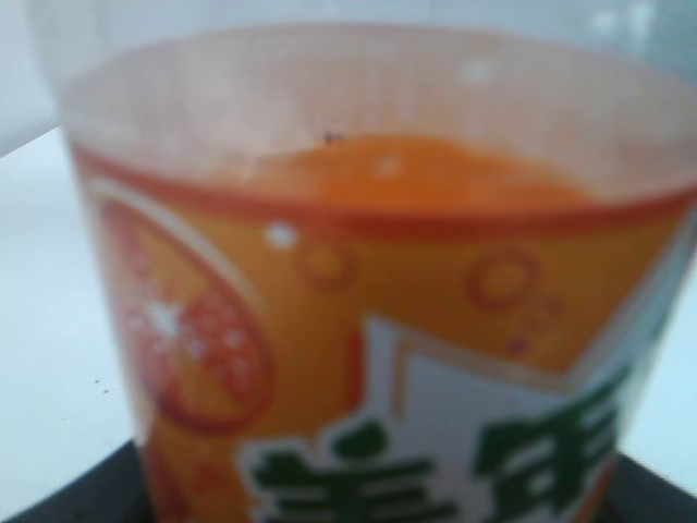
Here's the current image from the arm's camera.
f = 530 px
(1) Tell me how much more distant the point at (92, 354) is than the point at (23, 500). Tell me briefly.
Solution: About 62 mm further away.
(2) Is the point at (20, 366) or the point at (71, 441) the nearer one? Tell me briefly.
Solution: Closer: the point at (71, 441)
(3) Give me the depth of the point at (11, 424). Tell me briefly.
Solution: Close to 207 mm.
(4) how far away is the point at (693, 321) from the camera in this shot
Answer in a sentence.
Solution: The depth is 264 mm.
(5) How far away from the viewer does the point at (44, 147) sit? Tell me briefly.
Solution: 466 mm or so.
